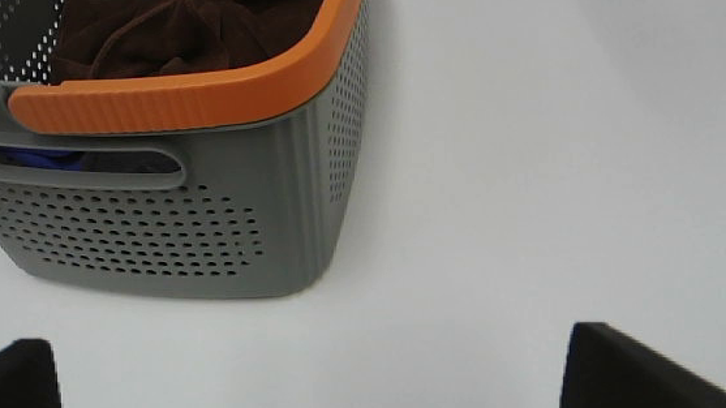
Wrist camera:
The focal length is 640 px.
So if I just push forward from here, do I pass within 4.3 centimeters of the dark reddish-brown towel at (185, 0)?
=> No.
